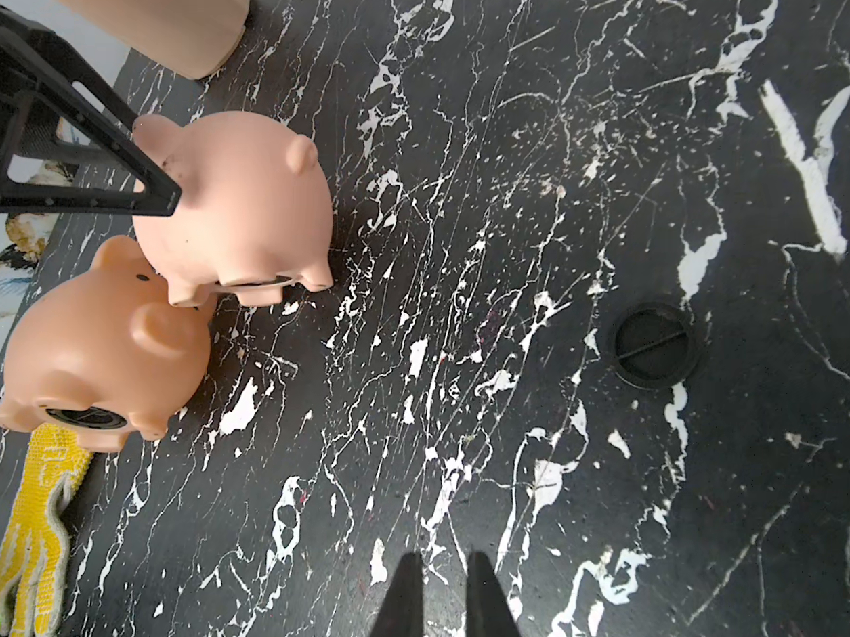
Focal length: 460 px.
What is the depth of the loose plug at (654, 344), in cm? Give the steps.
Physical size ≈ 3.5 cm
Endpoints: (654, 302), (654, 389)
Size in the image = 389 − 302 = 87 px
Depth = focal length × physical size / size in the image = 460 × 3.5 / 87 = 18.5 cm
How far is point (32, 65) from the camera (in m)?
0.159
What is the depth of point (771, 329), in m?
0.178
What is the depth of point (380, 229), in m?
0.296
